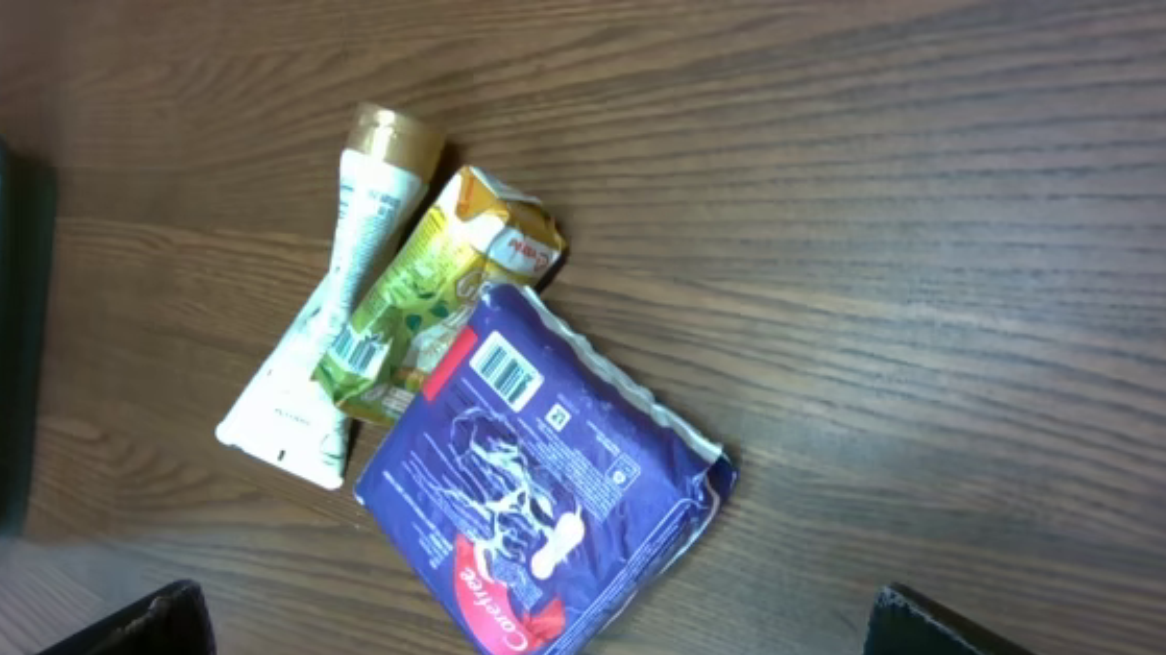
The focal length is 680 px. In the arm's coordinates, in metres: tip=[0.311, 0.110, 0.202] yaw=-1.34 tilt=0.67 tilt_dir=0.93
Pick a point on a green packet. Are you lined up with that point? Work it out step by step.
Green packet: at (487, 240)
Spot straight below the gripper: (768, 486)
Error right in the image: about -0.109 m
Error up in the image: about 0.106 m
Image right, in the arm's axes = (cos(yaw), sin(yaw)) = (cos(-1.34), sin(-1.34)) = (0.229, -0.973)
Image up, in the arm's axes = (-sin(yaw), cos(yaw)) = (0.973, 0.229)
Move = error right * image right + error up * image up = -0.109 * (0.229, -0.973) + 0.106 * (0.973, 0.229) = (0.078, 0.130) m
Goal = tip + move = (0.311, 0.110) + (0.078, 0.130) = (0.389, 0.240) m
Distance to move = sqrt(0.078^2 + 0.130^2) = 0.152 m
Lined up (within 0.02 m)? 0.152 >= 0.02, so no
